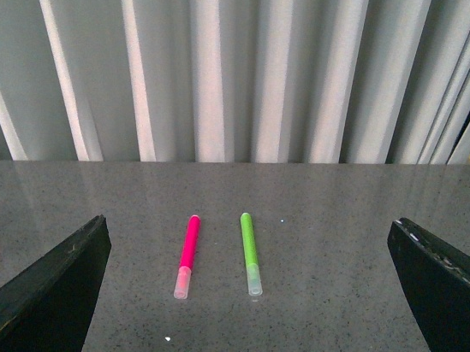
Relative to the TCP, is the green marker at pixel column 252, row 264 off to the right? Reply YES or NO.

YES.

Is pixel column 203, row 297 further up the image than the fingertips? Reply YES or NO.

NO.

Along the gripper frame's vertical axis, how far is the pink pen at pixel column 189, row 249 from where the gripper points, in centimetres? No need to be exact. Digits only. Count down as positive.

26

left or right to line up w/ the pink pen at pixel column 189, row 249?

left

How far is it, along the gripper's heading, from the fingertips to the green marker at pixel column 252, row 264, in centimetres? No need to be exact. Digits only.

22

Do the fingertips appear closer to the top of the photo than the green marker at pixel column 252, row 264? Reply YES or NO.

YES.

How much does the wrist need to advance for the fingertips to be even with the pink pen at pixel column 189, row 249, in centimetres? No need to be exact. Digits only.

24

